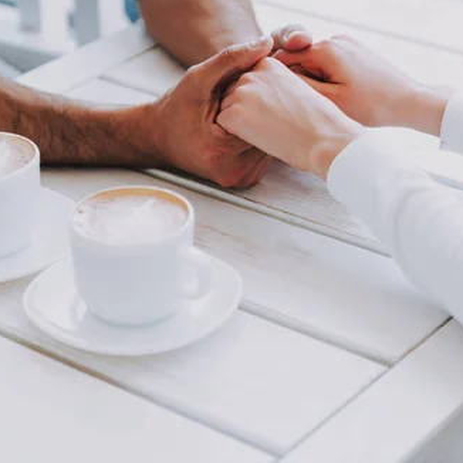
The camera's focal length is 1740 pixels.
**Question:** Need to know the nearer one: the spot at pixel 429,121 or the white saucer at 118,340.
**Answer:** the white saucer at 118,340

**Question:** How far off is the white coffee cup at 137,260 from whoever took this picture? Roughly is fine.
**Answer:** ~116 centimetres

**Question:** Please report the distance between the lens and the spot at pixel 415,242. Roughly is fine.
**Answer:** ~125 centimetres

**Question:** Does the spot at pixel 131,222 fall at a range of less than 70 centimetres from the camera?
**Answer:** no

**Question:** What is the distance between the white saucer at 118,340 and the white coffee cup at 137,260, measured point to point? Roughly is fine.
**Answer:** ~6 centimetres

**Question:** Depth estimate for the spot at pixel 148,314, please. Roughly is fine.
**Answer:** ~119 centimetres

